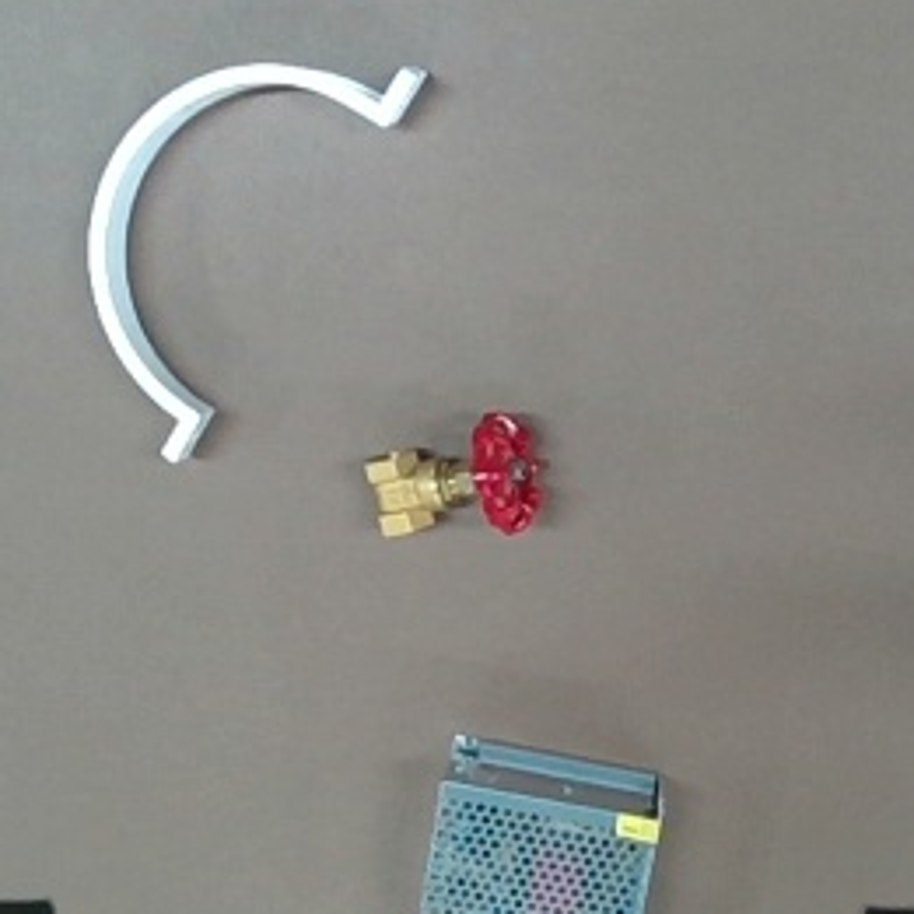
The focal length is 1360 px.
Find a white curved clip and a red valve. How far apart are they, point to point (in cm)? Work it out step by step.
White curved clip: at (138, 148), depth ≈ 57.4 cm
Red valve: at (506, 457), depth ≈ 56.5 cm
Offset across the image ≈ 20.4 cm
Depth offset = 57.4 - 56.5 = 0.9 cm
Straight-line distance = √(offset across the image² + depth offset²) = √(20.4² + 0.9²) = 20.4 cm
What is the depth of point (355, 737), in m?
0.638
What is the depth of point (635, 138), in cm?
57.8
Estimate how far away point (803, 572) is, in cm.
60.9
